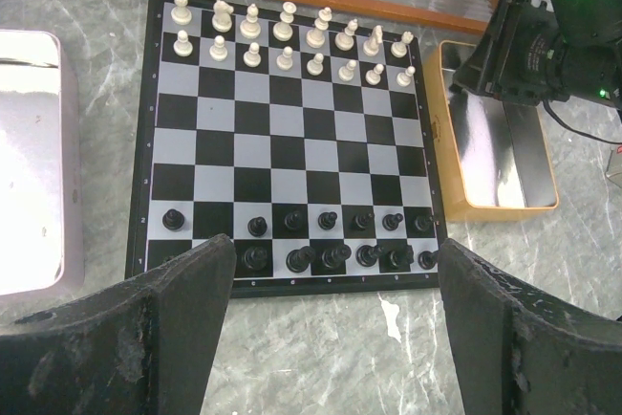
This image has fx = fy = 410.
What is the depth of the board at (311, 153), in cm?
38.0
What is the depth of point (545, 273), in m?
0.45
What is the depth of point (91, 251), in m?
0.31
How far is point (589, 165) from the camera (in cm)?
53.4
